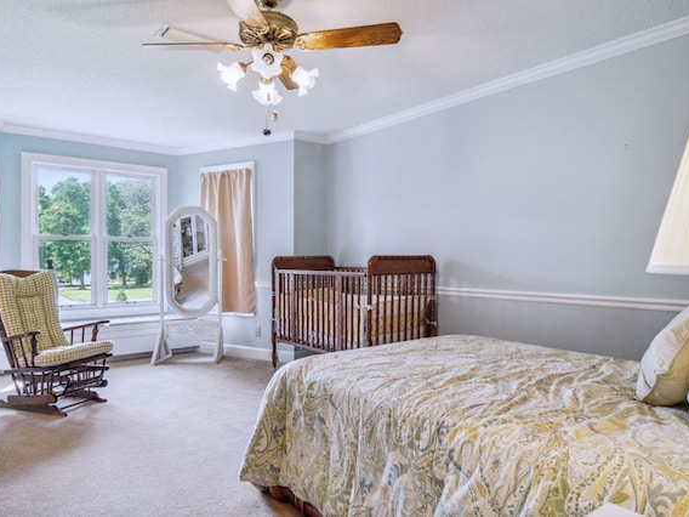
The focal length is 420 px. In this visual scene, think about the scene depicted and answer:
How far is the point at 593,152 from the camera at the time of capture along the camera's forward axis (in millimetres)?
2639

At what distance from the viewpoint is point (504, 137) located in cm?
311

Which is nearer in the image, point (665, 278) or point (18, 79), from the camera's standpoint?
point (665, 278)

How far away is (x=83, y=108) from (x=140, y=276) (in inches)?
81.3

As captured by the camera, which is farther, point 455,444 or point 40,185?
point 40,185

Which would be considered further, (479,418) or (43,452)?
(43,452)

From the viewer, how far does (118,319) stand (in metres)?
4.70

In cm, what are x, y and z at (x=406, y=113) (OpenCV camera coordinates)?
(56, -129, 374)

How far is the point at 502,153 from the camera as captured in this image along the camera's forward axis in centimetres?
311

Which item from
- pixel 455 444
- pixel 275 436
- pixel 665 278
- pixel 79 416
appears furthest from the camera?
pixel 79 416

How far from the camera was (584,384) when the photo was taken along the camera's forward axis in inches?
60.7

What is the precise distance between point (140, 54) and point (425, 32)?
5.73ft

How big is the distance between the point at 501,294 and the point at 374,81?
71.6 inches

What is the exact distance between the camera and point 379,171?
4071 millimetres

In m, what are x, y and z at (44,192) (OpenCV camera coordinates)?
(-3.19, -0.70, 4.46)

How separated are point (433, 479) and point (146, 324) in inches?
167

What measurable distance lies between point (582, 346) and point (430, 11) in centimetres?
219

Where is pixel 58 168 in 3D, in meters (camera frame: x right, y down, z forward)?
(-3.08, -0.97, 4.52)

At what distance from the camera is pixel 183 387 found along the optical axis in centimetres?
357

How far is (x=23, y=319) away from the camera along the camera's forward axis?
319 cm

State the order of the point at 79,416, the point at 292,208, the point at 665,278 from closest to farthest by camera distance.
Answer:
the point at 665,278 < the point at 79,416 < the point at 292,208

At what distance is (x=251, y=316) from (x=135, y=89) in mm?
2480

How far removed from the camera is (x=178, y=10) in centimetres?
215
